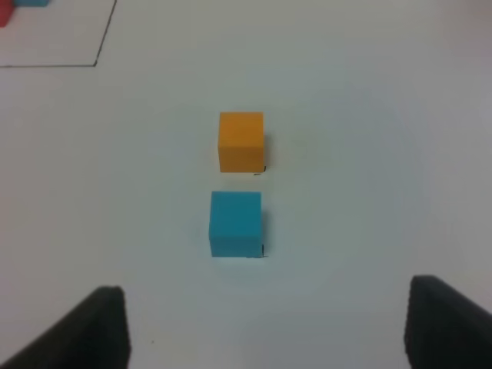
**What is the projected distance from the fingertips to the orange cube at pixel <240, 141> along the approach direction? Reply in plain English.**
The gripper's remaining advance to be level with the orange cube at pixel <240, 141> is 0.297 metres.

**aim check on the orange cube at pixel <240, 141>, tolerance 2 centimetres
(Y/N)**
N.

